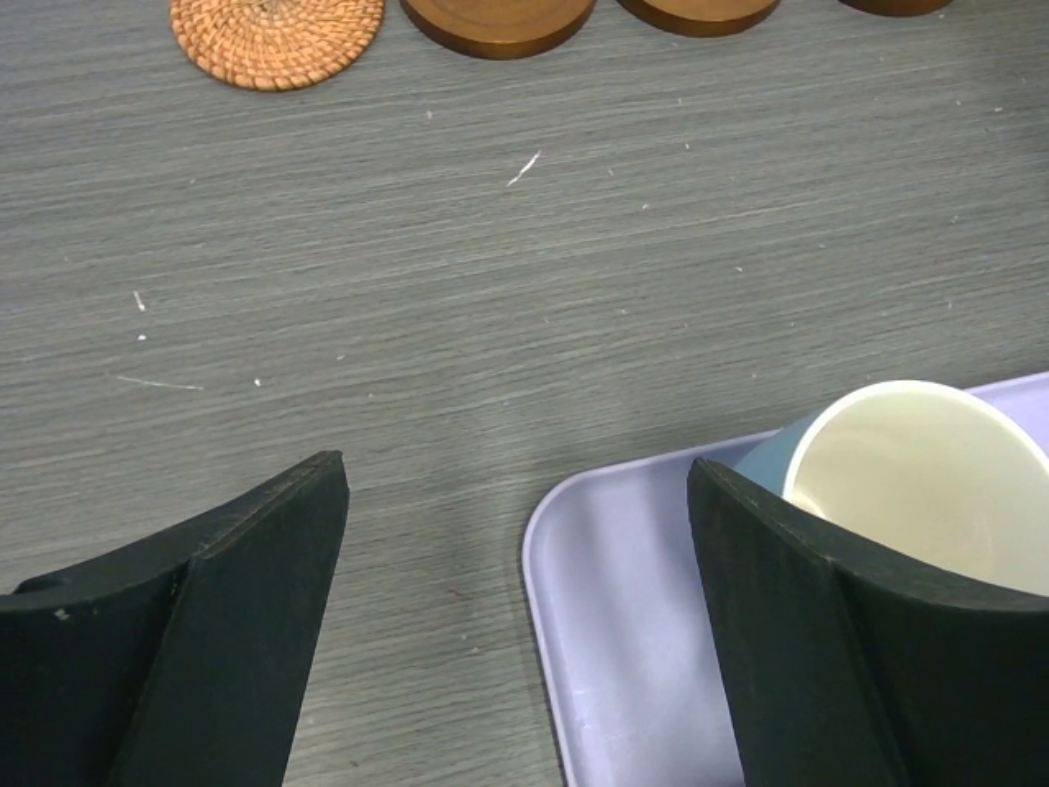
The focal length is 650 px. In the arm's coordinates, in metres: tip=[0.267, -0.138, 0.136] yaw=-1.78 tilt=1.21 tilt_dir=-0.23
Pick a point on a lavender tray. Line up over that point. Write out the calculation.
Lavender tray: at (608, 656)
Going straight down, the gripper lands at: (498, 531)
Offset right in the picture ≈ 0.044 m
Offset up in the picture ≈ -0.048 m
Picture right, in the arm's axes = (cos(yaw), sin(yaw)) = (cos(-1.78), sin(-1.78)) = (-0.208, -0.978)
Picture up, in the arm's axes = (-sin(yaw), cos(yaw)) = (0.978, -0.208)
Move = offset right × picture right + offset up × picture up = 0.044 × (-0.208, -0.978) + (-0.048) × (0.978, -0.208) = (-0.056, -0.033) m
New position = tip + move = (0.267, -0.138) + (-0.056, -0.033) = (0.211, -0.171) m
Length of the move = √((-0.056)² + (-0.033)²) = 0.065 m
Already lined up (within 0.02 m)? 0.065 ≥ 0.02, so no
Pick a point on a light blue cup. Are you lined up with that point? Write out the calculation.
Light blue cup: at (918, 477)
Going straight down, the gripper lands at: (498, 531)
Offset right in the picture ≈ 0.132 m
Offset up in the picture ≈ 0.010 m
Picture right, in the arm's axes = (cos(yaw), sin(yaw)) = (cos(-1.78), sin(-1.78)) = (-0.208, -0.978)
Picture up, in the arm's axes = (-sin(yaw), cos(yaw)) = (0.978, -0.208)
Move = offset right × picture right + offset up × picture up = 0.132 × (-0.208, -0.978) + 0.010 × (0.978, -0.208) = (-0.018, -0.131) m
New position = tip + move = (0.267, -0.138) + (-0.018, -0.131) = (0.249, -0.269) m
Length of the move = √((-0.018)² + (-0.131)²) = 0.132 m
Lined up (within 0.02 m)? 0.132 ≥ 0.02, so no
